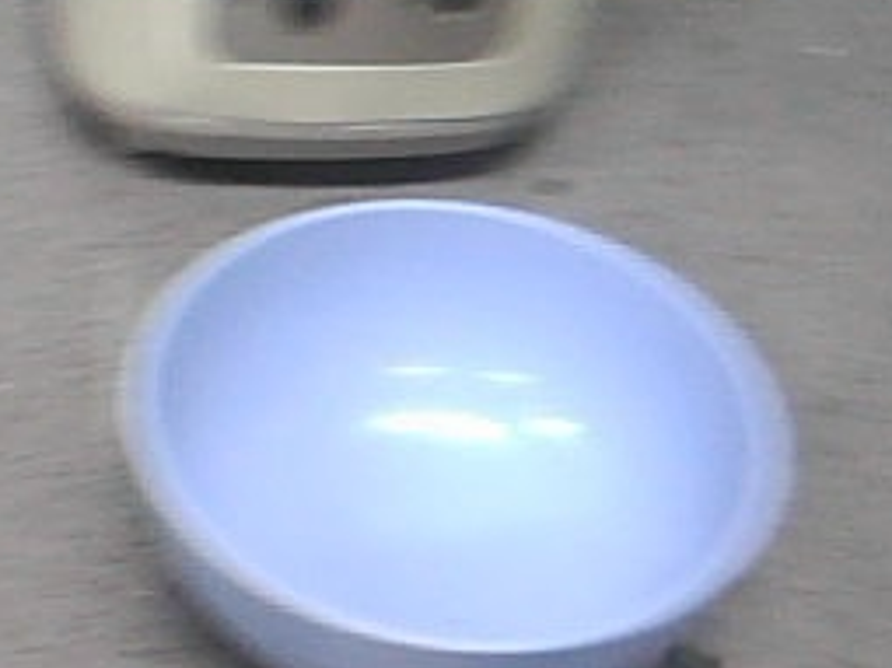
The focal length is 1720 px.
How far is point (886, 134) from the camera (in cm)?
52.8
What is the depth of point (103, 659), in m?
0.370
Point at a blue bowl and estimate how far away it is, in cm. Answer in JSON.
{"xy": [449, 456], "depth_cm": 40.4}
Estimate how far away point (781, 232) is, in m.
0.492
